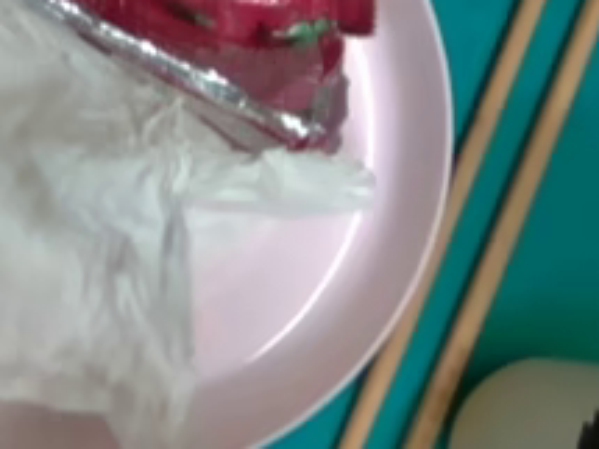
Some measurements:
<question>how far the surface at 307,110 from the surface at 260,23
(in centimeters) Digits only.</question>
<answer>2.8</answer>
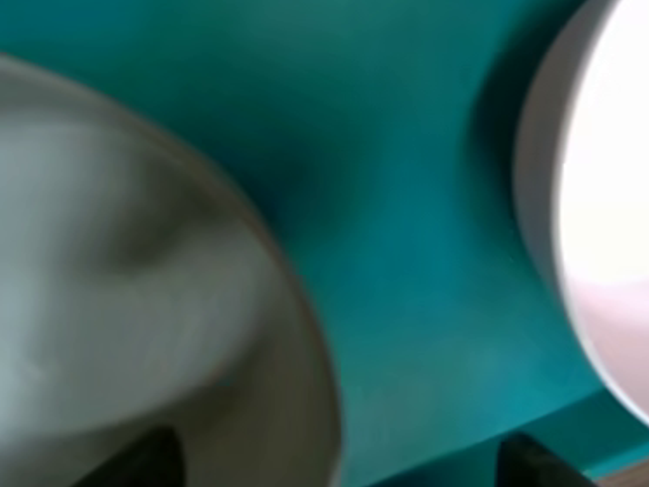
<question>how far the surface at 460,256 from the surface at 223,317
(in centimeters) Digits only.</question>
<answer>6.2</answer>
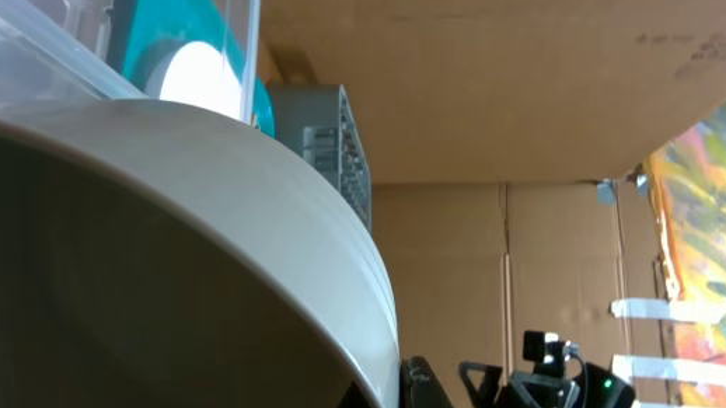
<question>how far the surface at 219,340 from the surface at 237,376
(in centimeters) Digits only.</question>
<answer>1.2</answer>
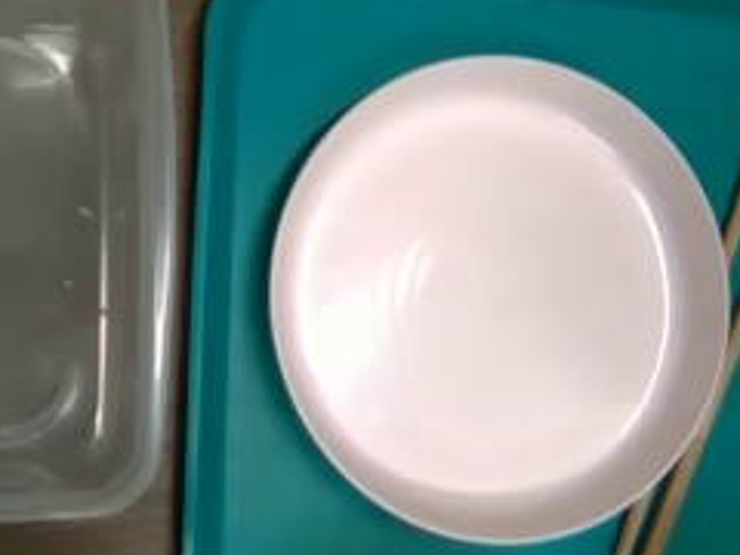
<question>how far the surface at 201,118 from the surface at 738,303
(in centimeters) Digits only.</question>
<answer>23.9</answer>
